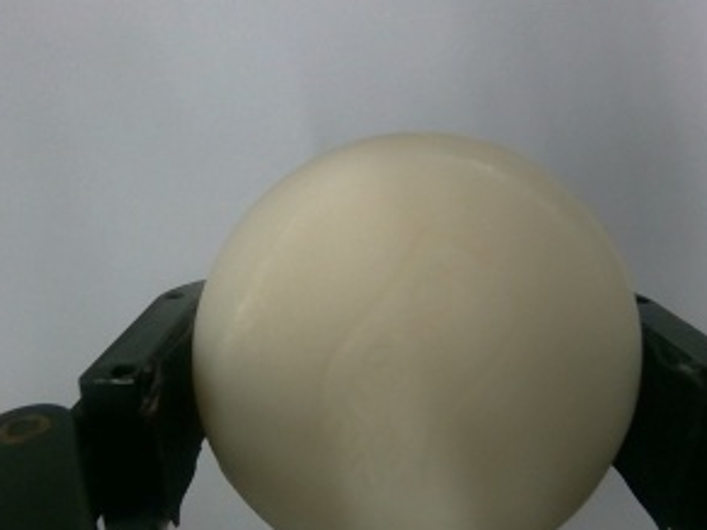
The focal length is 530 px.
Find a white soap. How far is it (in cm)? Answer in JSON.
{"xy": [419, 346], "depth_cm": 6.2}
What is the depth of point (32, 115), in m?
0.18
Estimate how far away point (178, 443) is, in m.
0.07
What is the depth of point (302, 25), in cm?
17.4
